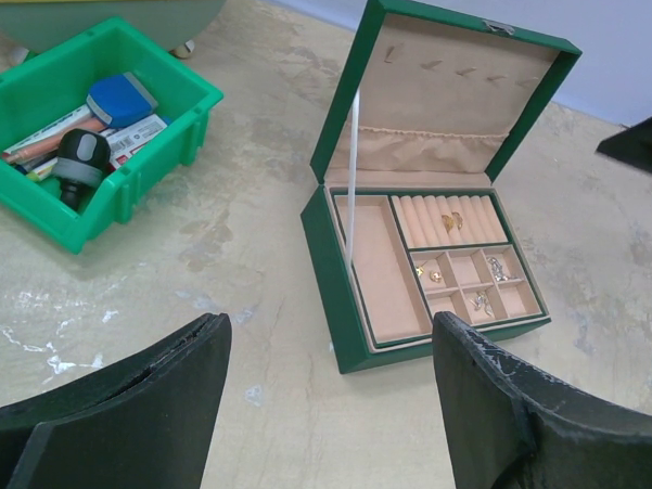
Q: Am I right that pixel (79, 364) is closer to the camera than pixel (146, 14), or not? Return a boolean.
A: True
Q: Who's closer to the camera, pixel (369, 233) or pixel (64, 297)?
A: Pixel (64, 297).
Q: Depth reading at pixel (506, 274)? [millimetres] Roughly is fine.
A: 504 mm.
Q: Find the depth of pixel (614, 312). [millimetres] Roughly is fine.
A: 612 mm.
Q: camera to pixel (593, 49) distance pls
[millimetres] Roughly is fine.
A: 755 mm.
